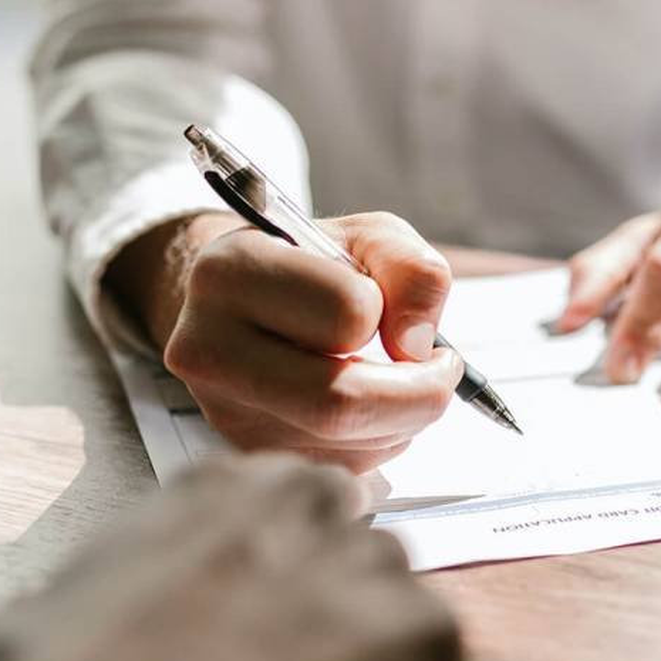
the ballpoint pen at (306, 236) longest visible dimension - 13.7 cm.
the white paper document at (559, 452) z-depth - 56.2 cm.
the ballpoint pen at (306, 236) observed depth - 54.4 cm.
